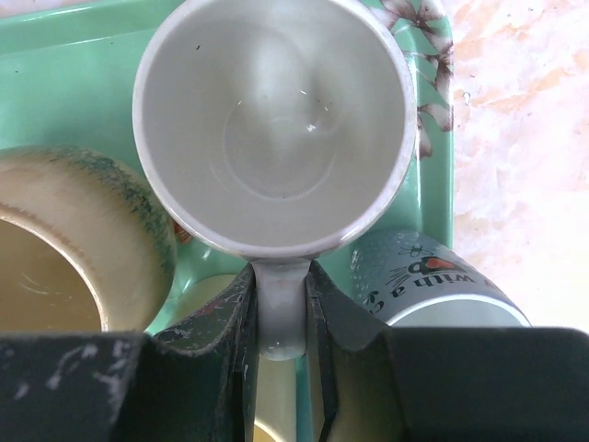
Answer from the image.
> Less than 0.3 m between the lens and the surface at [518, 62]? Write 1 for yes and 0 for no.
1
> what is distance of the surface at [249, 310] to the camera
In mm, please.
About 113 mm.
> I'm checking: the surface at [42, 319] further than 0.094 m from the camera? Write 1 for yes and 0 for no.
1
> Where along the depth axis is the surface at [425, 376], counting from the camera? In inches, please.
About 1.4 in.
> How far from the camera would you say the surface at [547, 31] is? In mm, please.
About 176 mm.
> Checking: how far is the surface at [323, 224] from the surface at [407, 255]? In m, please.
About 0.052 m.
